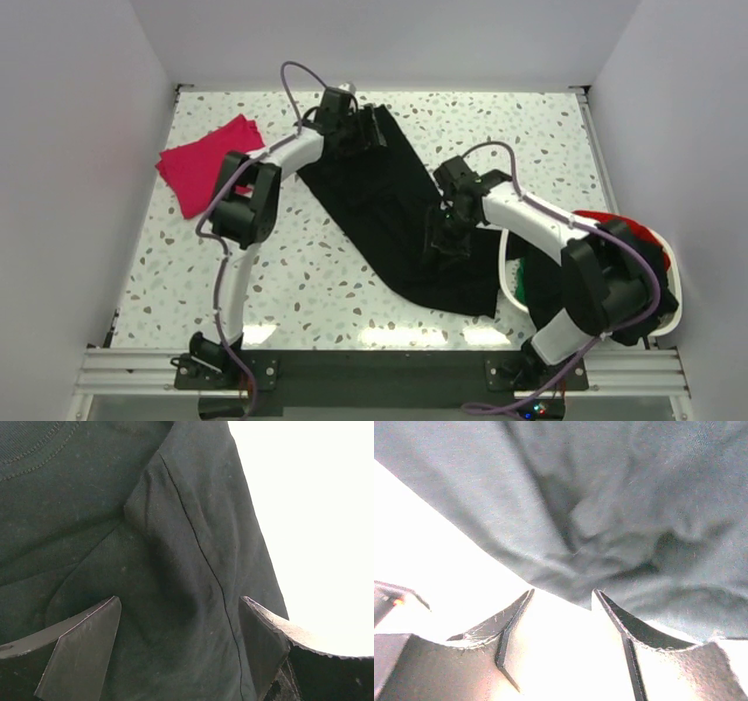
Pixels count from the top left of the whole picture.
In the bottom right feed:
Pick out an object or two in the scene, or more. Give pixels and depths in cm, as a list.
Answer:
- rumpled cloth (608, 508): 15.7 cm

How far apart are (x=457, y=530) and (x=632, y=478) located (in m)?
0.176

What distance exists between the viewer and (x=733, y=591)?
0.585ft

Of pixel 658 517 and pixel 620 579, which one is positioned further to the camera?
pixel 620 579

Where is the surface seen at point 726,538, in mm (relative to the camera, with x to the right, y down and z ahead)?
(104, -17, 146)

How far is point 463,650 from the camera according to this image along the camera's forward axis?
4.5 centimetres

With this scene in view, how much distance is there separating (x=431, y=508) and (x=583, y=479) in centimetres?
15.4

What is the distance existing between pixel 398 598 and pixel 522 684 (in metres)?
0.455

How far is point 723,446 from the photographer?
11.0 cm

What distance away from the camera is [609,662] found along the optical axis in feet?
0.305

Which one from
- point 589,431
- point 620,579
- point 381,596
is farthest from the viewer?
point 381,596

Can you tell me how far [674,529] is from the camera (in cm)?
15.4

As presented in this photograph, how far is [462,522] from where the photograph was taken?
0.708 ft

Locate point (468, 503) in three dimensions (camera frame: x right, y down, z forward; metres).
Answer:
(-0.083, -0.052, 0.194)

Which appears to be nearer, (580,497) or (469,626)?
(580,497)

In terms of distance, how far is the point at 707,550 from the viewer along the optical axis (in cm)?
15.8

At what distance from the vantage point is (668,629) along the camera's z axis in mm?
237
